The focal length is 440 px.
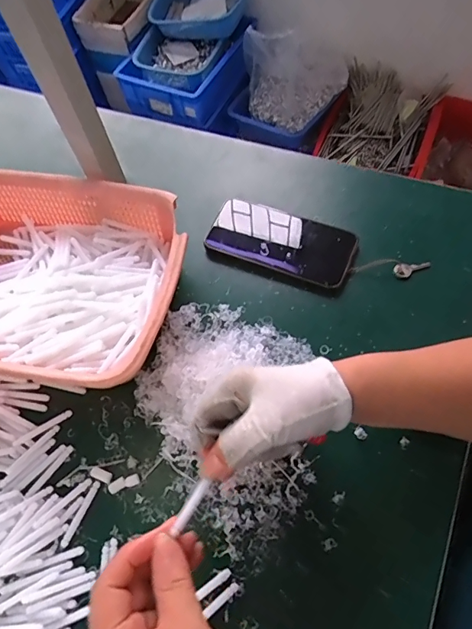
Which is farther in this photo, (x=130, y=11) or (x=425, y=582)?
(x=130, y=11)

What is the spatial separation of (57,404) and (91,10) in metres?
1.326

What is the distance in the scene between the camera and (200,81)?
4.059 ft

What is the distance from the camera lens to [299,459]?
1.259ft

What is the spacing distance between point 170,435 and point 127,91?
122.1cm

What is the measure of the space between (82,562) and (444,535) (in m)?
0.305

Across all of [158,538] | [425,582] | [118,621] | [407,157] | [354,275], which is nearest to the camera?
[118,621]

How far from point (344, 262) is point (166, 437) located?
0.840 ft

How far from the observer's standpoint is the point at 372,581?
0.340m

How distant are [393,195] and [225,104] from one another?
966mm

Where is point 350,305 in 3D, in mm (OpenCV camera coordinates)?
(117, -8, 446)

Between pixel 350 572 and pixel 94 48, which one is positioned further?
pixel 94 48

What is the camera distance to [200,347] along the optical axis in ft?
1.417

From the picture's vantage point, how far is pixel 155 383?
16.53 inches

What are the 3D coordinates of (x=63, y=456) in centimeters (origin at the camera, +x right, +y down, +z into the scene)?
(-16.4, 13.5, 40.8)

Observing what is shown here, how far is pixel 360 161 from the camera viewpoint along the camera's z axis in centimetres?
124.5

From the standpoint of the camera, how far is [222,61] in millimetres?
1284

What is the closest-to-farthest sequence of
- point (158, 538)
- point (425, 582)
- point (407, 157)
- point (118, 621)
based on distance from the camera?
point (118, 621)
point (158, 538)
point (425, 582)
point (407, 157)

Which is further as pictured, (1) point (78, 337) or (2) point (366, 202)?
(2) point (366, 202)

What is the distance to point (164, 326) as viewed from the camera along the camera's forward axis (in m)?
0.449

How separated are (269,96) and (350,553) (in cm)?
127.4

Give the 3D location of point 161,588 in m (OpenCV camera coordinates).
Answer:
(-0.046, 0.168, 0.260)

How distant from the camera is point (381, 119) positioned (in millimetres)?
1243
